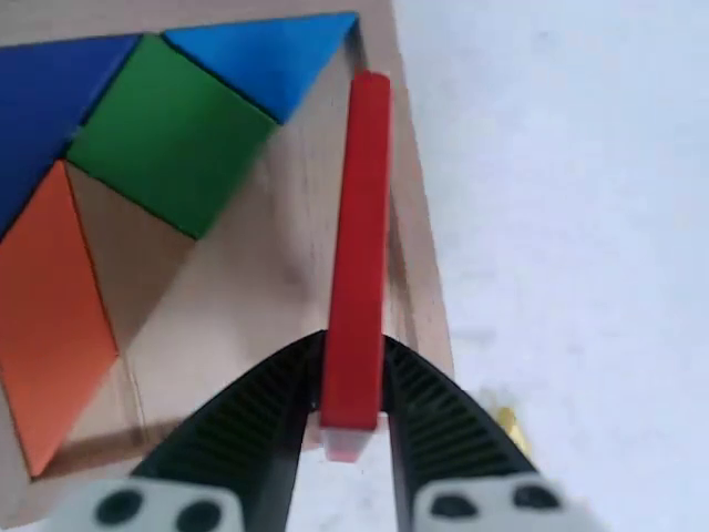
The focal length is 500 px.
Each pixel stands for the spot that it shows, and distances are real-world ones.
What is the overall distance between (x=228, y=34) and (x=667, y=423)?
0.189 m

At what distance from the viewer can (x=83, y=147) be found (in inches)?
4.50

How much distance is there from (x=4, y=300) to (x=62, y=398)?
0.087ft

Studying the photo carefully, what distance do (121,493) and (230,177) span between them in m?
0.074

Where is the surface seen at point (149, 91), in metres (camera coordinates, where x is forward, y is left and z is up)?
(0.116, 0.050, 0.040)

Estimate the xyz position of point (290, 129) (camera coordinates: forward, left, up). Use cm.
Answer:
(13.2, 2.0, 3.6)

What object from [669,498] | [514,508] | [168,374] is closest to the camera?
[514,508]

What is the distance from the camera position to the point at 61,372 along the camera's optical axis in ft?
0.393

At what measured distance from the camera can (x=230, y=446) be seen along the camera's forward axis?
0.086 metres

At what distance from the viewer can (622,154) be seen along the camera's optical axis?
159 millimetres

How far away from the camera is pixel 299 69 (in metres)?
0.124

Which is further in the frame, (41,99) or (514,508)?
(41,99)

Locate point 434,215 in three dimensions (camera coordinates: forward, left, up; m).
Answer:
(0.147, -0.020, 0.015)

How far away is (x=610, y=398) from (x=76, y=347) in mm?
163

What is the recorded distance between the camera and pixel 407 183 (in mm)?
136

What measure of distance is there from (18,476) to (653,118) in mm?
205

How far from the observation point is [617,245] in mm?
163

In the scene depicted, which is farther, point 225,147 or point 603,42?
point 603,42

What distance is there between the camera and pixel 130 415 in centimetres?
13.3

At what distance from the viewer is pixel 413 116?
141 mm

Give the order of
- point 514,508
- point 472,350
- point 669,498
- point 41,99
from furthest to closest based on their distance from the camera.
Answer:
point 669,498 → point 472,350 → point 41,99 → point 514,508

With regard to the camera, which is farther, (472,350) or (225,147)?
(472,350)
